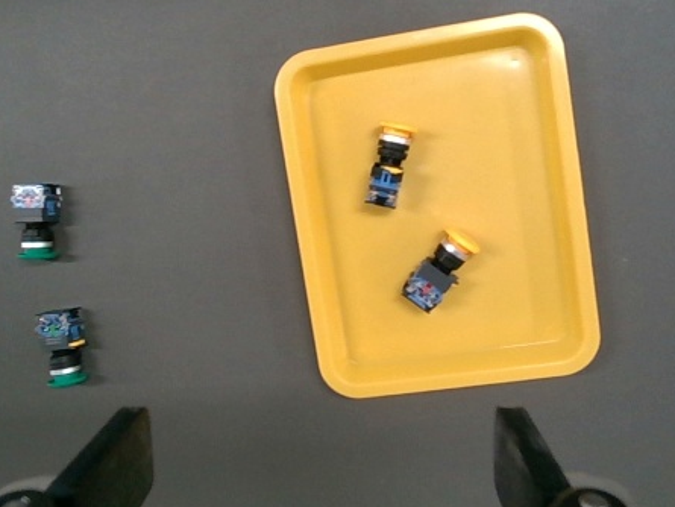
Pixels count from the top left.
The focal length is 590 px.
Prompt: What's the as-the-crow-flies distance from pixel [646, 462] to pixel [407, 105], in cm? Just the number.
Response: 41.9

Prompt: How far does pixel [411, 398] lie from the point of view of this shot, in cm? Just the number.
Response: 60.0

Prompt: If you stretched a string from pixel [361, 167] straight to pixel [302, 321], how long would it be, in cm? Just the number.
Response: 16.7

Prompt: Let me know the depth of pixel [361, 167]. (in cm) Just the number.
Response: 57.2

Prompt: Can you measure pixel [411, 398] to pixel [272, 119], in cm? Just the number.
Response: 31.3

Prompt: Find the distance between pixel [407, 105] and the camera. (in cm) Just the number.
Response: 55.7

